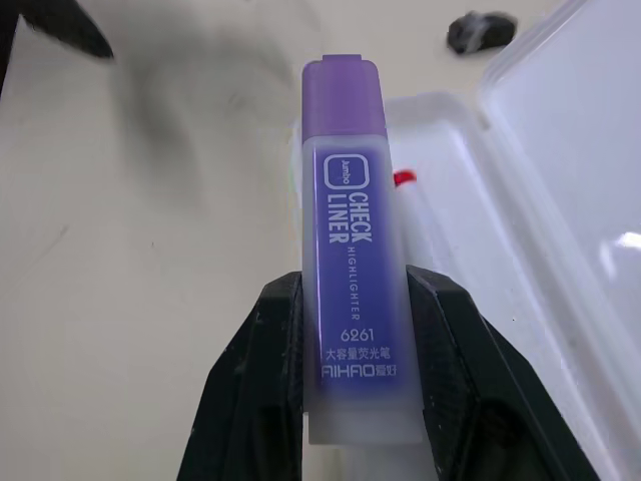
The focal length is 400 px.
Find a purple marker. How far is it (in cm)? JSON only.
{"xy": [362, 373], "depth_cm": 7.8}
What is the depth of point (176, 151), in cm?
21.5
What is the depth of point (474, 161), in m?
0.20
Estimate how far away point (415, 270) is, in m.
0.09
